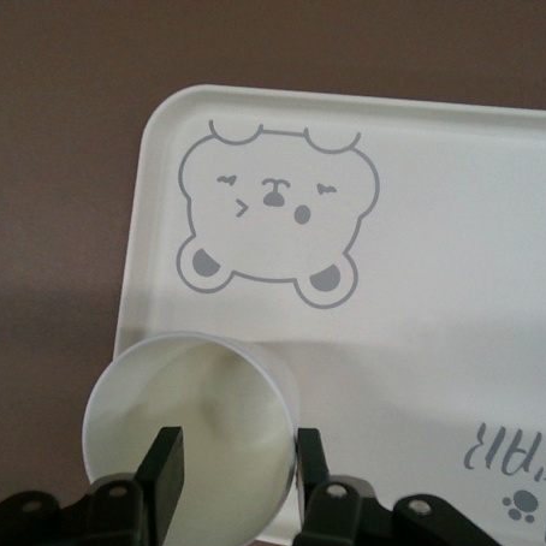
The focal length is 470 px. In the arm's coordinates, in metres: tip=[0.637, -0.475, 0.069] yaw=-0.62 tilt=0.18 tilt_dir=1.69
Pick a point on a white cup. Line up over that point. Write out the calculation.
White cup: at (224, 390)
Going straight down, the gripper lands at: (263, 425)
Offset right in the picture ≈ -0.019 m
Offset up in the picture ≈ 0.017 m
Picture right, in the arm's axes = (cos(yaw), sin(yaw)) = (cos(-0.62), sin(-0.62)) = (0.814, -0.581)
Picture up, in the arm's axes = (-sin(yaw), cos(yaw)) = (0.581, 0.814)
Move = offset right × picture right + offset up × picture up = -0.019 × (0.814, -0.581) + 0.017 × (0.581, 0.814) = (-0.006, 0.025) m
New position = tip + move = (0.637, -0.475) + (-0.006, 0.025) = (0.631, -0.450) m
Distance to move = √((-0.006)² + 0.025²) = 0.026 m
Already lined up (within 0.02 m)? 0.026 ≥ 0.02, so no
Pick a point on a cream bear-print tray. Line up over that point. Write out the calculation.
Cream bear-print tray: at (438, 259)
Going straight down, the gripper lands at: (263, 425)
Offset right in the picture ≈ 0.088 m
Offset up in the picture ≈ 0.080 m
Picture right, in the arm's axes = (cos(yaw), sin(yaw)) = (cos(-0.62), sin(-0.62)) = (0.814, -0.581)
Picture up, in the arm's axes = (-sin(yaw), cos(yaw)) = (0.581, 0.814)
Move = offset right × picture right + offset up × picture up = 0.088 × (0.814, -0.581) + 0.080 × (0.581, 0.814) = (0.118, 0.014) m
New position = tip + move = (0.637, -0.475) + (0.118, 0.014) = (0.755, -0.461) m
Distance to move = √(0.118² + 0.014²) = 0.119 m
Already lined up (within 0.02 m)? 0.119 ≥ 0.02, so no
